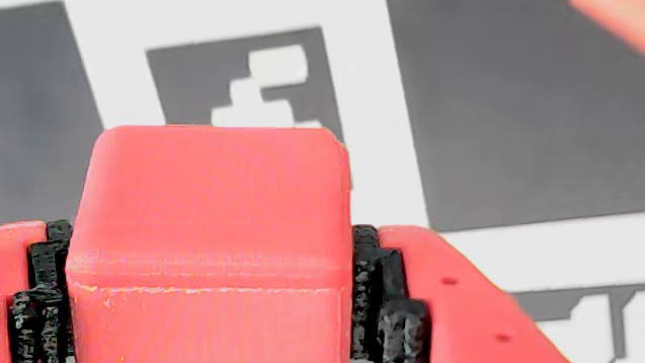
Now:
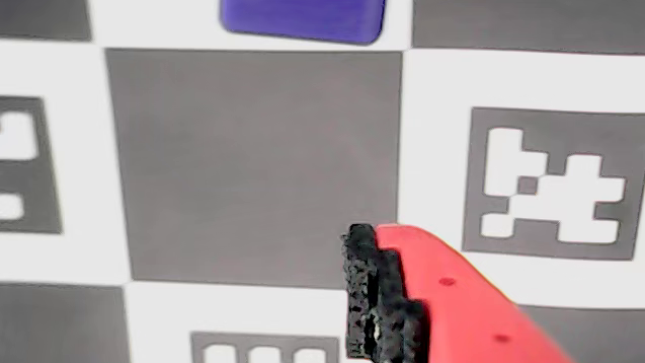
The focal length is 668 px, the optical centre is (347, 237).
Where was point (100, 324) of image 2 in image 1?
out of view
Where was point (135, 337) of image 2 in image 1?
out of view
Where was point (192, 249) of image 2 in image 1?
out of view
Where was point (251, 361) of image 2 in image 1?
out of view
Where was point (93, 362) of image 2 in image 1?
out of view
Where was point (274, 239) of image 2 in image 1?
out of view
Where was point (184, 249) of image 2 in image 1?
out of view
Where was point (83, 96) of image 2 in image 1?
out of view
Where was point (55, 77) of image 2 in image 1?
out of view
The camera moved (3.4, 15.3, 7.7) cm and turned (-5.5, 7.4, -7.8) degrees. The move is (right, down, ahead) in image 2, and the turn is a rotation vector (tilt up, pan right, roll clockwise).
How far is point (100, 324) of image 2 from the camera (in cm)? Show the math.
In image 1: out of view, so can't triangulate
Depth by eye ≈ 28.9 cm
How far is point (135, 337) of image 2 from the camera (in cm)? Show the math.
In image 1: out of view, so can't triangulate
Depth by eye ≈ 29.1 cm
